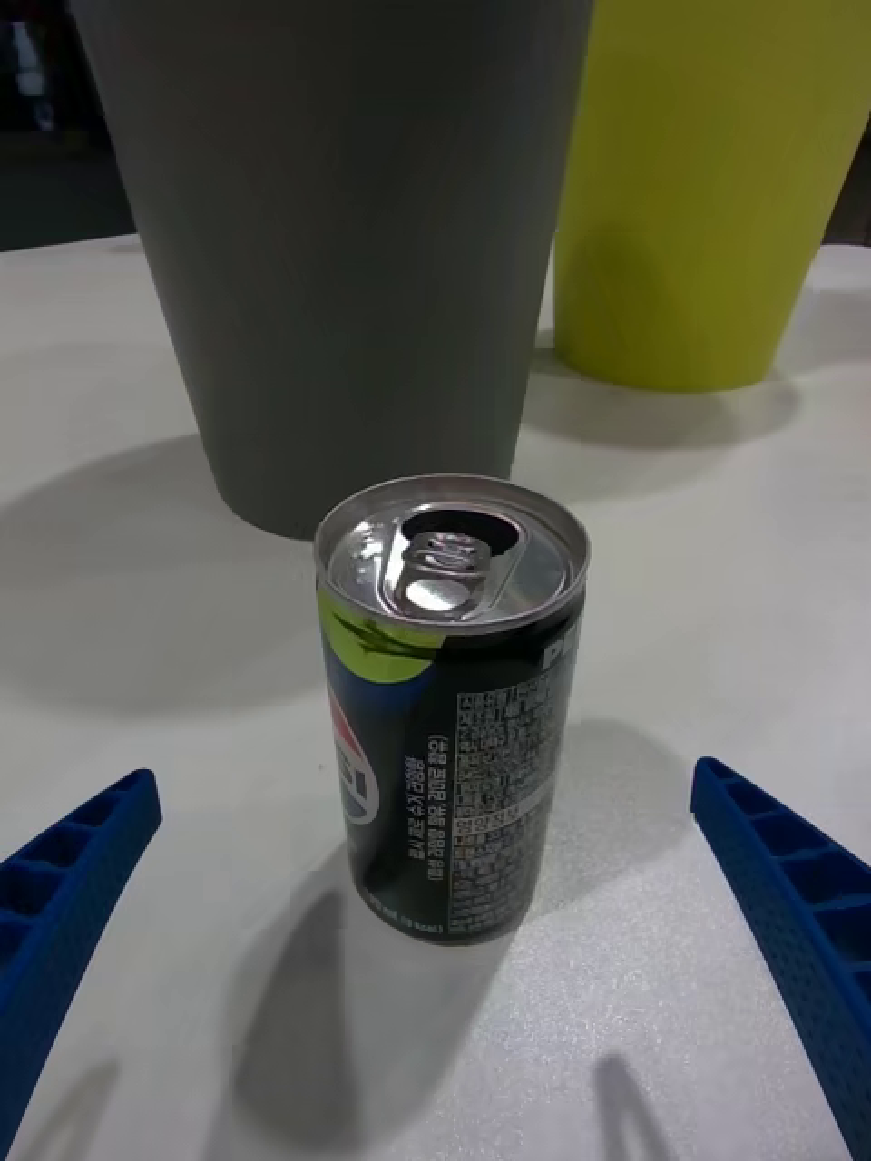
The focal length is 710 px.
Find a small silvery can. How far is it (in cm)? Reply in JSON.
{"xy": [452, 710], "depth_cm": 12.7}
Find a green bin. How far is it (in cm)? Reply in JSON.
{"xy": [708, 182], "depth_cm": 38.8}
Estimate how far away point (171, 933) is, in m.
0.181
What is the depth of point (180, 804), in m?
0.213
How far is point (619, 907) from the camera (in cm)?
18.7
